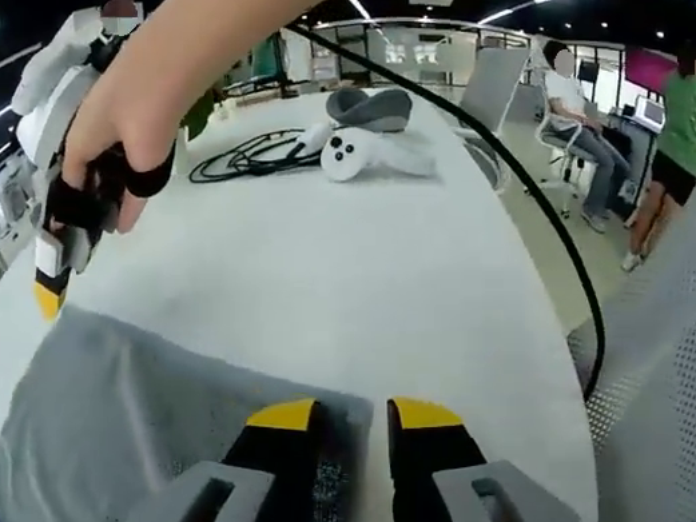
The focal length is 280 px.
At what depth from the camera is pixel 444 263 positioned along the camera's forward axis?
197 mm

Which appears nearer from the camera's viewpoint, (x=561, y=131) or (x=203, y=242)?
(x=203, y=242)

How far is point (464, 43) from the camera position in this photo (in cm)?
404.8

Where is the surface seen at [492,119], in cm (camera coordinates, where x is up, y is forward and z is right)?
(51.3, 82.5, 50.3)

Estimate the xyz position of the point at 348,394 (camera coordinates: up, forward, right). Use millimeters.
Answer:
(-65, 128, -1)

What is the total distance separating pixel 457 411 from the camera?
114 millimetres

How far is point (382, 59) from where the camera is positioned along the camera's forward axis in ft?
14.933

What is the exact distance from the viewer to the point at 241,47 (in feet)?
0.268

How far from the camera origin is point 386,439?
0.108m

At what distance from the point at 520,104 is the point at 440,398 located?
5.994m

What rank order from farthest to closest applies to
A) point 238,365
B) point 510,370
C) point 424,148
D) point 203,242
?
point 424,148 > point 203,242 > point 238,365 > point 510,370

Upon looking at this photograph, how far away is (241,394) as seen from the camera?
0.130 meters

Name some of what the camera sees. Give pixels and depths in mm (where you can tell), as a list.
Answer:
- grey towel (122, 414)
- white controller (345, 154): 310 mm
- white counter (349, 281): 193 mm

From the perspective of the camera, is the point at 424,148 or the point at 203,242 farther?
the point at 424,148

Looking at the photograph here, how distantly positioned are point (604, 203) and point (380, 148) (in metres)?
2.292

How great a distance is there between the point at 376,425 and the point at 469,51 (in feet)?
20.746

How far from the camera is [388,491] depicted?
0.290 ft

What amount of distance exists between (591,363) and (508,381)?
6.3cm
